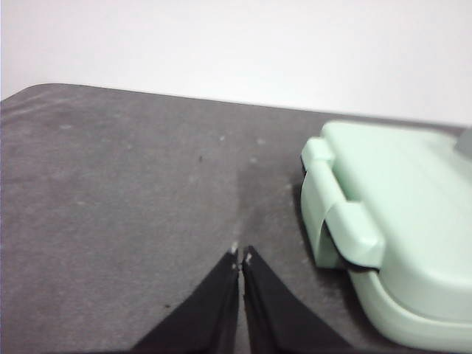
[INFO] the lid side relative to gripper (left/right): Right
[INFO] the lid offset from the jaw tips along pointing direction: 11 cm
